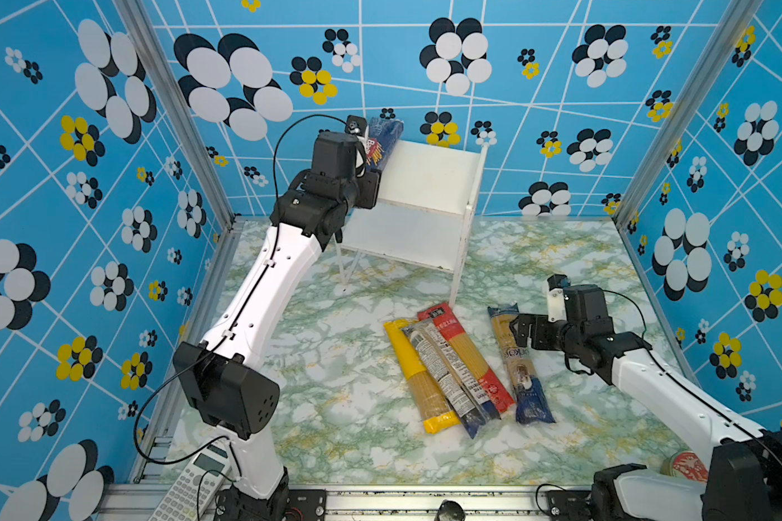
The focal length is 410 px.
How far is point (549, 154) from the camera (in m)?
1.103
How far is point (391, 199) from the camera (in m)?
0.802
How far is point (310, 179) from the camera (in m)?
0.581
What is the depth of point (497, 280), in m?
1.089
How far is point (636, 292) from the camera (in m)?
1.057
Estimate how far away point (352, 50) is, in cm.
89.7
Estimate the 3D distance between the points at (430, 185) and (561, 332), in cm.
37.4
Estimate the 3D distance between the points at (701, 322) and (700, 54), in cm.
59.0
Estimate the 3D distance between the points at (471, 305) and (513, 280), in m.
0.143
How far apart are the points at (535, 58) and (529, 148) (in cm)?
23.6
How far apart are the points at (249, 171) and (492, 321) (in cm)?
76.7
